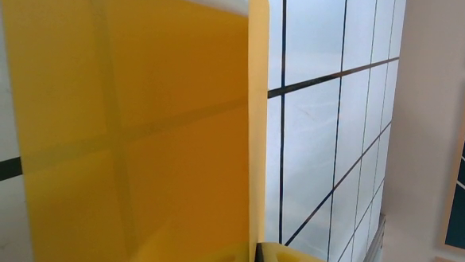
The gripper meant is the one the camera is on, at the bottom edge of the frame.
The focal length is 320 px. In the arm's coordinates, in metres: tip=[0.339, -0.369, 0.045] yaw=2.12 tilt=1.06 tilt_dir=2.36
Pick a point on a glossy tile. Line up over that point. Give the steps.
Glossy tile: pixel (354, 84)
Going straight down, the gripper lands at: (174, 226)
Error right in the picture ≈ 0.220 m
Error up in the picture ≈ 0.036 m
Picture right, in the arm's axes = (cos(yaw), sin(yaw)) = (cos(2.12), sin(2.12)) = (-0.522, 0.853)
Picture up, in the arm's axes = (-sin(yaw), cos(yaw)) = (-0.853, -0.522)
Move = error right * picture right + error up * picture up = 0.220 * (-0.522, 0.853) + 0.036 * (-0.853, -0.522) = (-0.146, 0.169) m
Target = tip + move = (0.339, -0.369) + (-0.146, 0.169) = (0.193, -0.200) m
Distance to move = sqrt((-0.146)^2 + 0.169^2) = 0.223 m
Lined up to begin with (within 0.02 m)? 0.223 >= 0.02, so no
